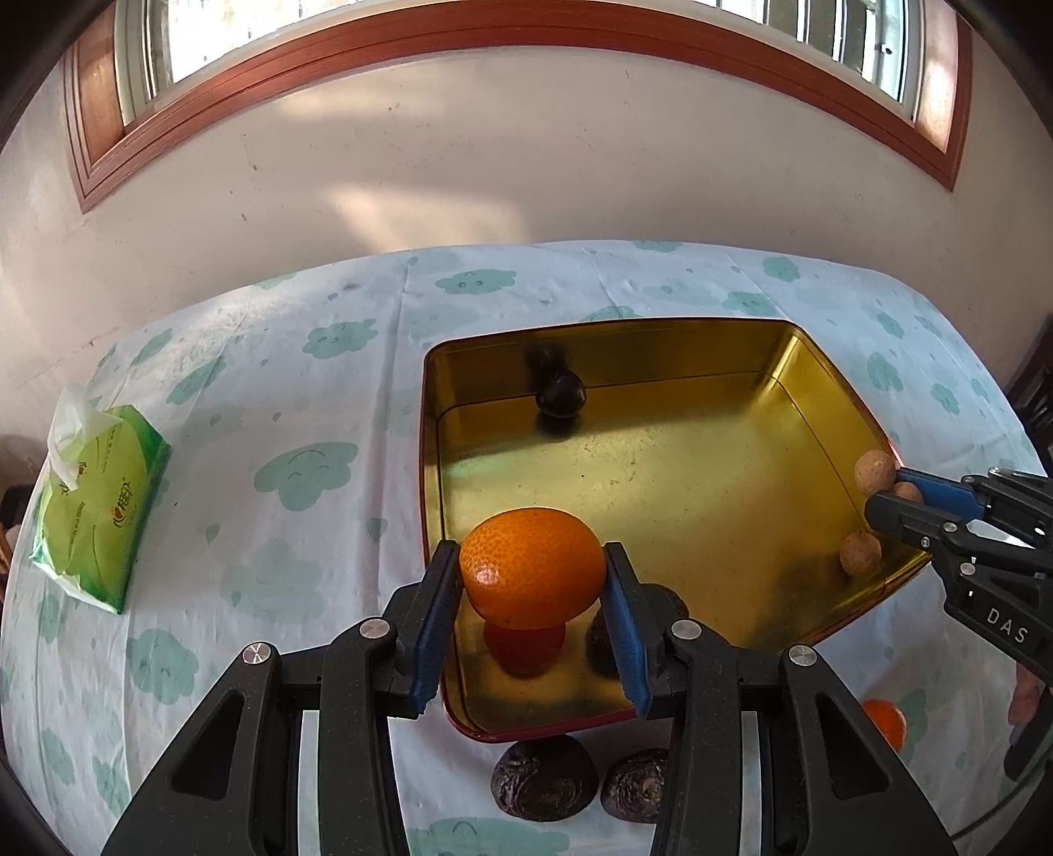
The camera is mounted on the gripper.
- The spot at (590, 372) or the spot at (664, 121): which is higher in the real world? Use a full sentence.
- The one that's higher is the spot at (664, 121).
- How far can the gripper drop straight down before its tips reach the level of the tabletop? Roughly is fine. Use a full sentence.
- The tool tip's height over the tabletop is 49 millimeters.
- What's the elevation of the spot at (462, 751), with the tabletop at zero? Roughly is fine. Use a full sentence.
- The spot at (462, 751) is 0 millimeters above the tabletop.
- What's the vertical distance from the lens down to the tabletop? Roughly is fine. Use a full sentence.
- The camera is 174 millimeters above the tabletop.
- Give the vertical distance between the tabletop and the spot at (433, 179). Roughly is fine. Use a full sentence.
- Relative to the tabletop, the height of the spot at (433, 179) is 48 millimeters.
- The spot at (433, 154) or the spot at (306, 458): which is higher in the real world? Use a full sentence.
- Of the spot at (433, 154) and the spot at (306, 458), the spot at (433, 154) is higher.
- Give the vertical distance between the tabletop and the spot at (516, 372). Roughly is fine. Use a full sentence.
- The spot at (516, 372) is 23 millimeters above the tabletop.
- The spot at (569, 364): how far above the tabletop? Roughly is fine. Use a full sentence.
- The spot at (569, 364) is 23 millimeters above the tabletop.
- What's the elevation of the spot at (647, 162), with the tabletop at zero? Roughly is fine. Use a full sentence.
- Measured up from the tabletop, the spot at (647, 162) is at 67 millimeters.
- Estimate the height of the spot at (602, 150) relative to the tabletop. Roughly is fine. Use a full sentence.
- The spot at (602, 150) is 79 millimeters above the tabletop.
